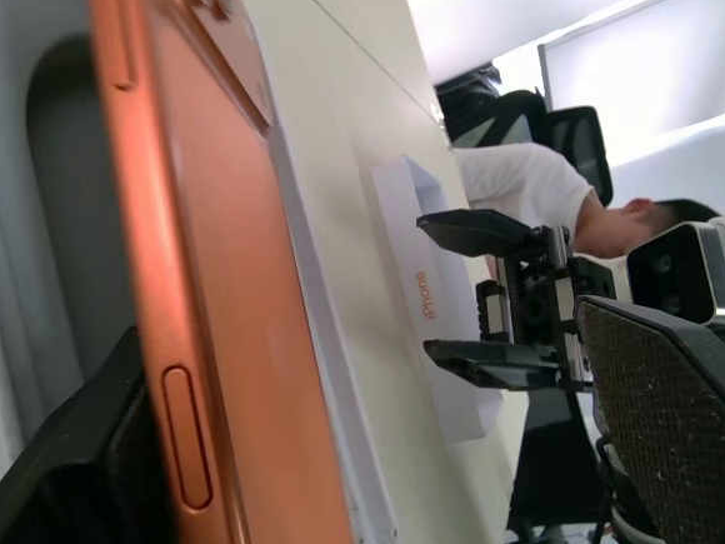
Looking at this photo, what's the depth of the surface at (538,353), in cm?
21.9 centimeters.
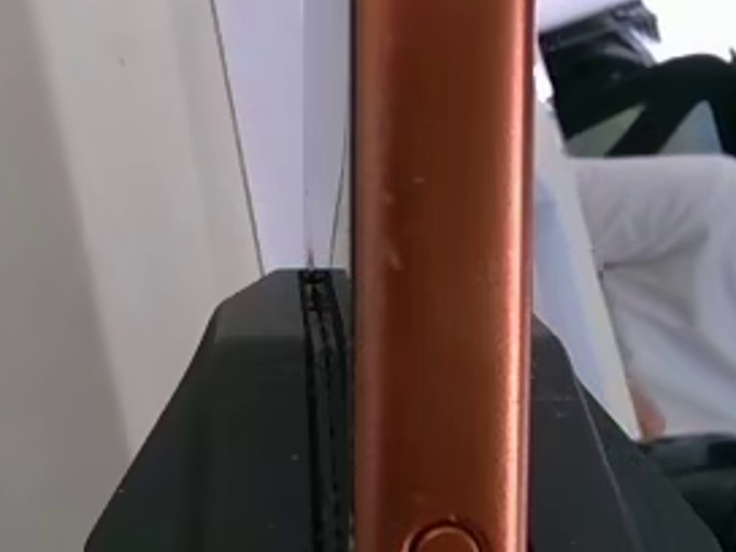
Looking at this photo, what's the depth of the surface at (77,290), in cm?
15.4 centimeters.
